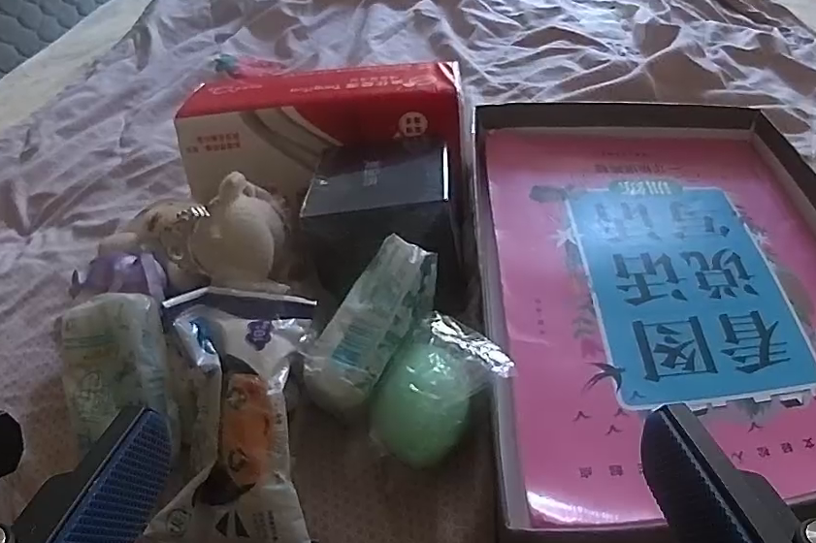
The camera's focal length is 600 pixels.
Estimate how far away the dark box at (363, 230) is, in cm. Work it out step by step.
Real size ≈ 7.6 cm
Endpoints: (303, 236), (457, 223)
Apparent size = √((457 − 303)² + (236 − 223)²) = 155 px
Depth = focal length × real size / apparent size = 600 × 7.6 / 155 = 29.4 cm
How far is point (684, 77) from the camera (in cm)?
48.2
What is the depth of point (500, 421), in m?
0.22
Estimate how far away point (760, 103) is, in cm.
46.5
